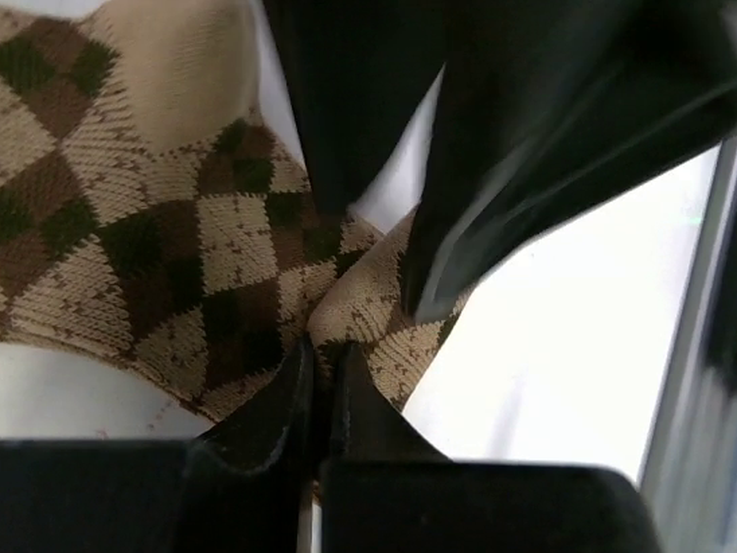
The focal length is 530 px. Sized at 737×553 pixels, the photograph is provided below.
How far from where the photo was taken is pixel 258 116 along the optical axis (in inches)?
6.09

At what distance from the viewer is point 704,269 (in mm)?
295

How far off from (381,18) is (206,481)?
9.3 cm

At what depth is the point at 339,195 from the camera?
0.450ft

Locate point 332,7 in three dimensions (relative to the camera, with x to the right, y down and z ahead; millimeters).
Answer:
(-7, -49, 97)

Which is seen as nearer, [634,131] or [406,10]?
[634,131]

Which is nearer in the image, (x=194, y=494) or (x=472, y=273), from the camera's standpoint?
(x=194, y=494)

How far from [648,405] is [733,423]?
0.260 feet

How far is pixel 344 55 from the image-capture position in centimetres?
10.6

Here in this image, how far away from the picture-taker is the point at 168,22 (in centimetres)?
12.8

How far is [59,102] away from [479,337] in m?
0.154

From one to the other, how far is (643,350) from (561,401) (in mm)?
66

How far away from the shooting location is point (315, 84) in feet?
0.352

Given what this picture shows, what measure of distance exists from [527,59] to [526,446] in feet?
0.616

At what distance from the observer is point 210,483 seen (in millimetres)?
39

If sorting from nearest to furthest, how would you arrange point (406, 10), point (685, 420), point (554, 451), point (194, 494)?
1. point (194, 494)
2. point (406, 10)
3. point (554, 451)
4. point (685, 420)

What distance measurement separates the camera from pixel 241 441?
7.7 centimetres

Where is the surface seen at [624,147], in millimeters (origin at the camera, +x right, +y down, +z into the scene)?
(41, -21, 85)

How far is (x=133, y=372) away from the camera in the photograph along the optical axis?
127 mm

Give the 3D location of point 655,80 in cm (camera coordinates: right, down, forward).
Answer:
(4.3, -2.9, 8.0)

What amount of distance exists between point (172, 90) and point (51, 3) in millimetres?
41

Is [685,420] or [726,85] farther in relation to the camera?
[685,420]

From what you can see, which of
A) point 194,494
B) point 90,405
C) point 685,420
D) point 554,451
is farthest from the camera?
point 685,420
